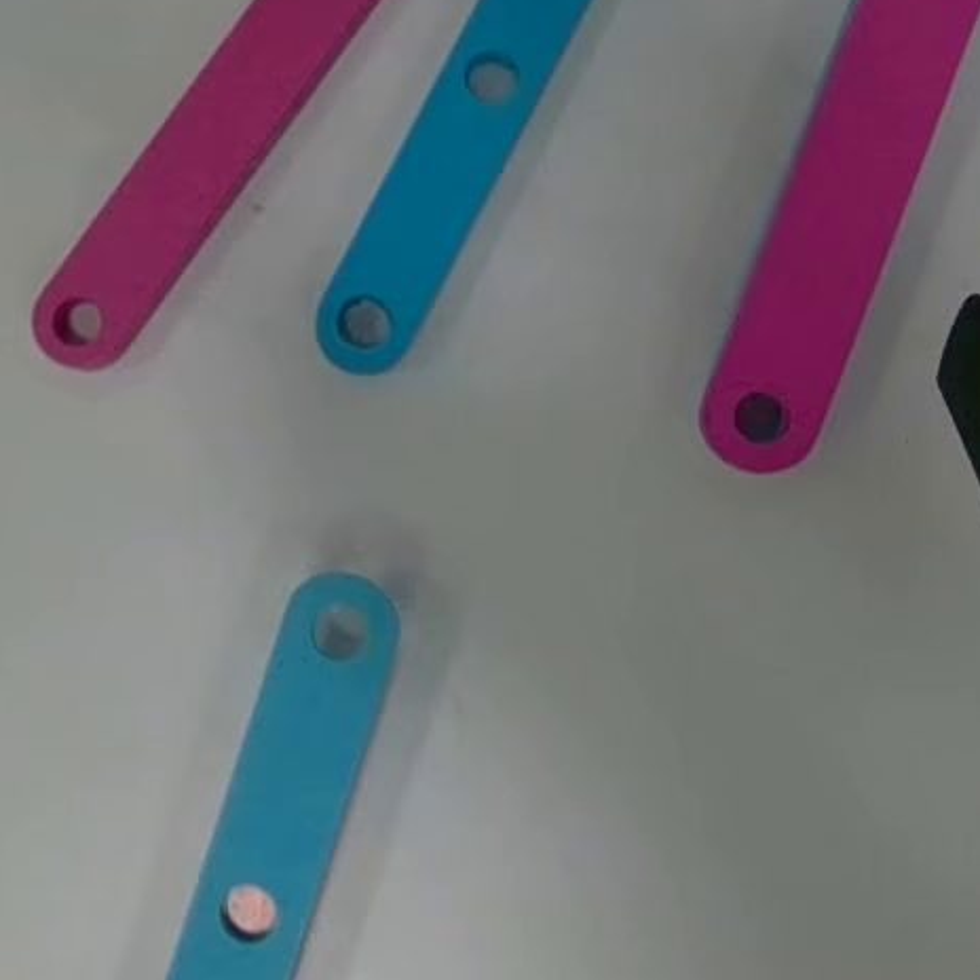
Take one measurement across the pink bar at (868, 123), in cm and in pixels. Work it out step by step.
Physical span ≈ 2.0 cm
Edge pixels: (817, 104), (927, 146)
Span in the image = √((927 - 817)² + (146 - 104)²) = 118 px
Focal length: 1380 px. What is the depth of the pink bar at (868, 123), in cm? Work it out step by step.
Distance from the camera = focal length · physical span / span in the image = 1380 · 2.0 / 118 = 23.4 cm
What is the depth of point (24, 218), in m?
0.26
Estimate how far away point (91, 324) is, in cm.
25.8
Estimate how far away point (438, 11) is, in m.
0.26
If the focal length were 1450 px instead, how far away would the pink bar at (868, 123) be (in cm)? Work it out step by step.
Distance from the camera = focal length · physical span / span in the image = 1450 · 2.0 / 118 = 24.6 cm
